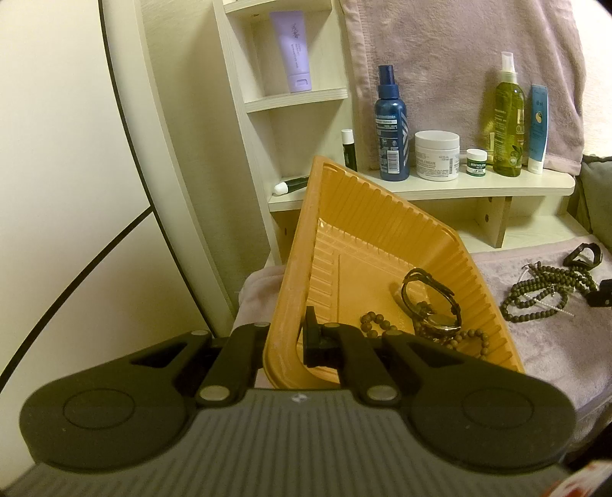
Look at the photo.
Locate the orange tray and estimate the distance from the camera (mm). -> (367, 213), 325 mm
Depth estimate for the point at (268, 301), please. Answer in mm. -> 337
